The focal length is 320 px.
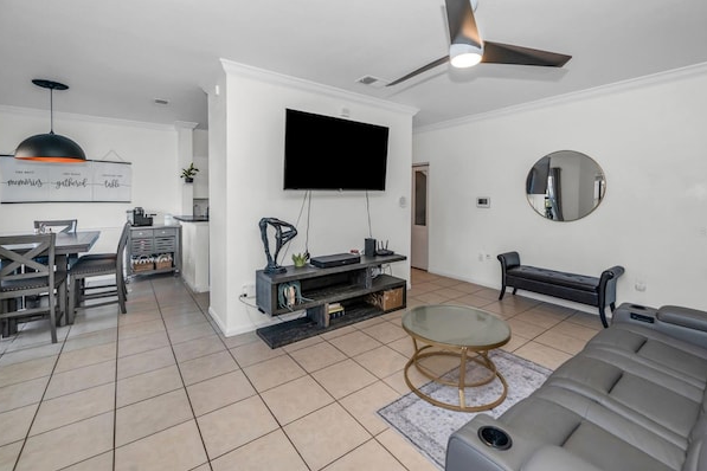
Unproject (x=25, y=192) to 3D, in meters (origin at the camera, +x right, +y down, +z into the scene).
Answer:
(-4.85, -0.64, 4.98)

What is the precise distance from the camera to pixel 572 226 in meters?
4.13

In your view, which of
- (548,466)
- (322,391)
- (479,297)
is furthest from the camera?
(479,297)

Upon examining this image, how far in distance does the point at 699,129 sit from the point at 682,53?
85cm

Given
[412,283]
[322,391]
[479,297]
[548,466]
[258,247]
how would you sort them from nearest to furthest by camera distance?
1. [548,466]
2. [322,391]
3. [258,247]
4. [479,297]
5. [412,283]

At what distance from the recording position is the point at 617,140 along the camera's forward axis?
368 centimetres

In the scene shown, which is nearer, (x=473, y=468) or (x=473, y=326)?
(x=473, y=468)

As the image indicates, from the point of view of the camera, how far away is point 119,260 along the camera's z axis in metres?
3.90

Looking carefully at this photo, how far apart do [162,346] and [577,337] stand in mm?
4126

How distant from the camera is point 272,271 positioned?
3316 millimetres

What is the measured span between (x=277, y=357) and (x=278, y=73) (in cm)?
281

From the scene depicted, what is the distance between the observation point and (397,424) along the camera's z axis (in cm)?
206

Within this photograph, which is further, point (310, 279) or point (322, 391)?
point (310, 279)

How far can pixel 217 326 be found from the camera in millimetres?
3625

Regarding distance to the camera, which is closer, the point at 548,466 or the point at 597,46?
the point at 548,466

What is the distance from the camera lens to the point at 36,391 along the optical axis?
2444 mm

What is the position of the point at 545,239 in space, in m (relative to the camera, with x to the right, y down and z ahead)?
(2.67, 0.06, 4.41)

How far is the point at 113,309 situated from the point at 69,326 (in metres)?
0.53

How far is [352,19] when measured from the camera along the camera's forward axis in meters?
2.38

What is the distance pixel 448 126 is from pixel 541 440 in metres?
5.09

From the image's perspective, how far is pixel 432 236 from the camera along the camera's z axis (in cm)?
604

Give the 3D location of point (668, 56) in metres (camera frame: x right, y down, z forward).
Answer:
(2.90, -1.65, 2.87)

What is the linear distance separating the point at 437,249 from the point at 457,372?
348cm
